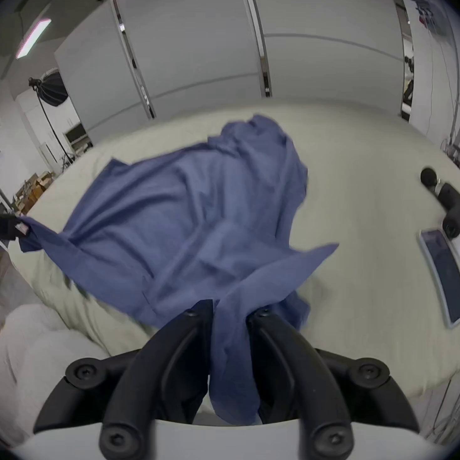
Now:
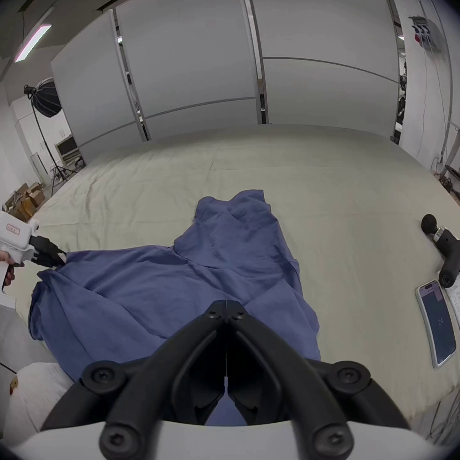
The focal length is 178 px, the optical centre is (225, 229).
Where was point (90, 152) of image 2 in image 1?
[98, 135]
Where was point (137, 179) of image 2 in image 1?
[141, 146]
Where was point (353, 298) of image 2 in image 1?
[343, 231]
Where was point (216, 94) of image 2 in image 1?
[220, 72]
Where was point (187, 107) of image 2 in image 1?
[191, 86]
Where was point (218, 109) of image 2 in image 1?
[222, 87]
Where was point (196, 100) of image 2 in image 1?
[200, 79]
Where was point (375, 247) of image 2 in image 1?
[368, 189]
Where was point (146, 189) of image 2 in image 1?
[147, 153]
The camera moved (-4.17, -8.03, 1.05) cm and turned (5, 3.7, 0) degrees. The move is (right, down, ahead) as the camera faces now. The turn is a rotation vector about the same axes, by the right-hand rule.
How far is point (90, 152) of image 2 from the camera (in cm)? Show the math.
Match in image 1: (98, 135)
Lens distortion: too large to triangulate
Depth ≈ 149.7 cm
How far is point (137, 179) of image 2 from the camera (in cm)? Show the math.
Match in image 1: (141, 146)
Lens distortion: too large to triangulate
Depth ≈ 56.8 cm
